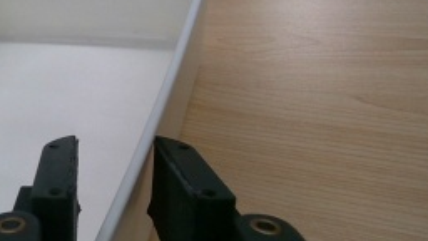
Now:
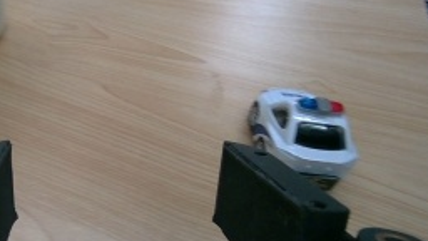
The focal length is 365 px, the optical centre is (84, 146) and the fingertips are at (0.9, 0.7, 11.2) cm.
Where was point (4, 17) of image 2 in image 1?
[201, 44]
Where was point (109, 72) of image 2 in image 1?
[352, 80]
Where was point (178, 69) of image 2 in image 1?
out of view
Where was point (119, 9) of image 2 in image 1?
[311, 8]
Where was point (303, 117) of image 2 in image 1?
out of view
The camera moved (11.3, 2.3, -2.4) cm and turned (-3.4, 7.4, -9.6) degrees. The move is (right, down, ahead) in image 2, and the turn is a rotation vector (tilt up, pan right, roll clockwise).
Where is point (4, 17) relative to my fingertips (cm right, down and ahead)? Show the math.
Match in image 1: (201, 44)
Lens distortion: small
Corrected for the turn = (201, 44) rotated by (3.4, -7.4, 9.6) degrees = (169, 41)
Shift in x = 169 − 4 = 165 px
Pixels from centre = 169 − 84 = 85 px
Depth = (focal length × move right − pixels from centre × move ahead) ÷ shift = (365 × 11.3 − 85 × (-2.4)) ÷ 165 = (4124.5 − (-204)) ÷ 165 = 4328.5 ÷ 165 = 26.2 cm
Right of the camera = (x − centre x) × depth ÷ focal length = (4 − 84) × 26.2 ÷ 365 = -5.7 cm
Down from the camera = (y − centre y) × depth ÷ focal length = (17 − 146) × 26.2 ÷ 365 = -9.3 cm
Offset = (right, down, depth) − fingertips = (-5.7, -9.3, 26.2) − (0.9, 0.7, 11.2) = (-6.6, -10.0, 15.0) cm
Would closing now pinch that exact spot? no
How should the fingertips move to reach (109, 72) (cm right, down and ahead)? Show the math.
Match in image 1: (352, 80)
Lens distortion: small
Corrected for the turn = (352, 80) rotated by (3.4, -7.4, 9.6) degrees = (296, 103)
Shift in x = 296 − 109 = 187 px
Pixels from centre = 296 − 84 = 212 px
Depth = (focal length × move right − pixels from centre × move ahead) ÷ shift = (365 × 11.3 − 212 × (-2.4)) ÷ 187 = (4124.5 − (-508.8)) ÷ 187 = 4633.3 ÷ 187 = 24.8 cm
Right of the camera = (x − centre x) × depth ÷ focal length = (109 − 84) × 24.8 ÷ 365 = 1.7 cm
Down from the camera = (y − centre y) × depth ÷ focal length = (72 − 146) × 24.8 ÷ 365 = -5.0 cm
Offset = (right, down, depth) − fingertips = (1.7, -5.0, 24.8) − (0.9, 0.7, 11.2) = (0.8, -5.7, 13.6) cm
Would closing now pinch that exact spot? no
